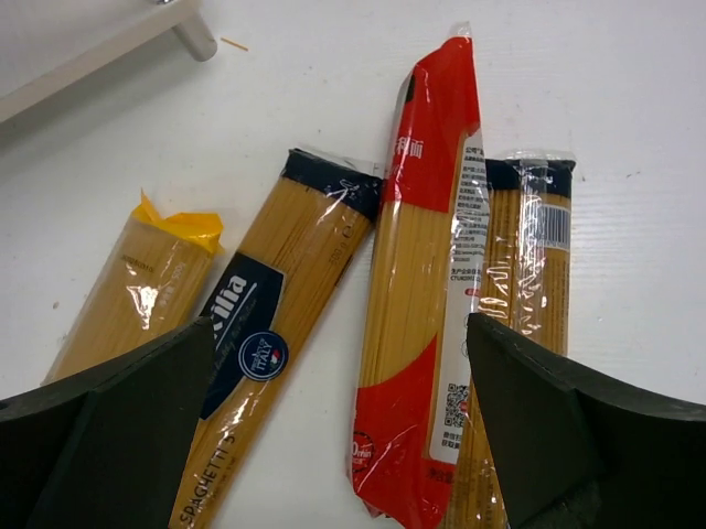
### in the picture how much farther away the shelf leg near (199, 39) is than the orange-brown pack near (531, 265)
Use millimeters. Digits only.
80

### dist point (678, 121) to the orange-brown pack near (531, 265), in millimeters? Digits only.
163

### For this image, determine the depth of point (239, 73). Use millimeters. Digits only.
356

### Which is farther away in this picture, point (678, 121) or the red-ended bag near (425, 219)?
point (678, 121)

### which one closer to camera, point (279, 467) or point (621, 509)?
point (621, 509)

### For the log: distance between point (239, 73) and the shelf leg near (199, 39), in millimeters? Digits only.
39

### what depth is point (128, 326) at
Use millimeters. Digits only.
281

